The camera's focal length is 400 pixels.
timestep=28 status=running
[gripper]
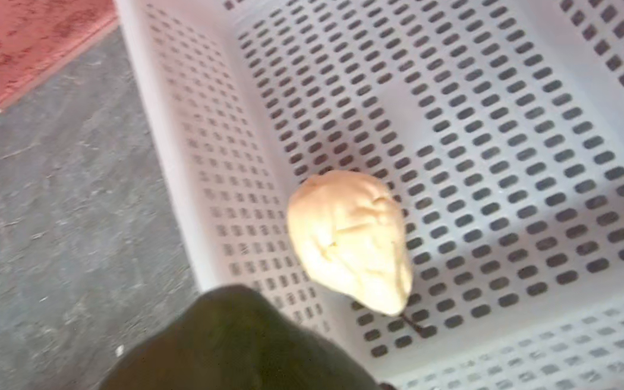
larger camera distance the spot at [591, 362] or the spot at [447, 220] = The spot at [447, 220]
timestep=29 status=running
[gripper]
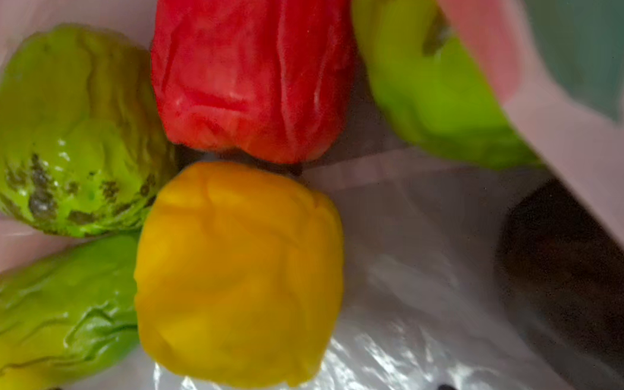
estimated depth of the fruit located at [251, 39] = 10.2 cm
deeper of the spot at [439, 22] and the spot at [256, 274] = The spot at [256, 274]
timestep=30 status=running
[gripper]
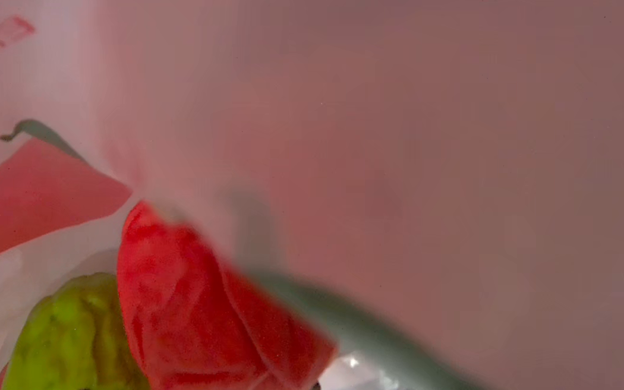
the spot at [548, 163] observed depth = 13.4 cm
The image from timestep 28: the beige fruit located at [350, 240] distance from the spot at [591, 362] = 11.1 cm
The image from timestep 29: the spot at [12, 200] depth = 12.1 cm
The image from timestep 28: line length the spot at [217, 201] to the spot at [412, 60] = 16.8 cm
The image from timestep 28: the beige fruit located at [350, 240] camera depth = 21.8 cm
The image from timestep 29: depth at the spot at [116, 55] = 13.2 cm
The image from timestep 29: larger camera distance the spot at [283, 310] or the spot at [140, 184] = The spot at [140, 184]
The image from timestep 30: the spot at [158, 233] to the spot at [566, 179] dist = 11.8 cm
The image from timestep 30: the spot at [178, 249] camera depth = 9.9 cm
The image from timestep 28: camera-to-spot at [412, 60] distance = 29.2 cm
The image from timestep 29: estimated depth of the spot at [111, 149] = 12.3 cm
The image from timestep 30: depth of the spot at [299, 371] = 10.8 cm
